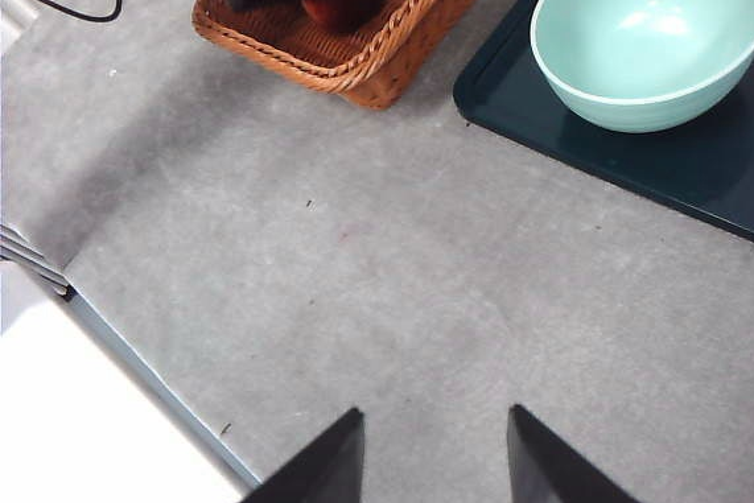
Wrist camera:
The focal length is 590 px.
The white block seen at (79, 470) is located 35.5 cm from the end effector's fingertips.
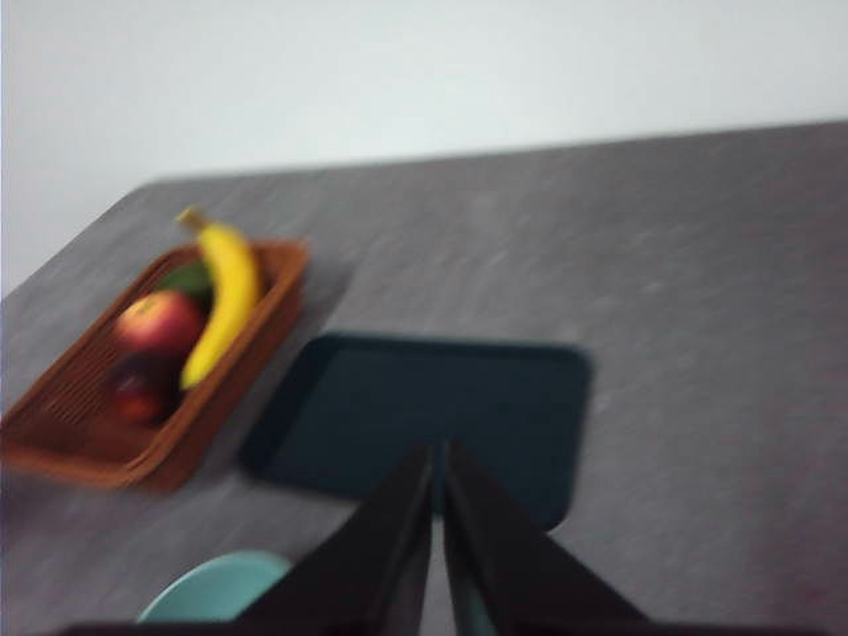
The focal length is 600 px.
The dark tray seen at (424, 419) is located 35.1 cm from the end effector's fingertips.
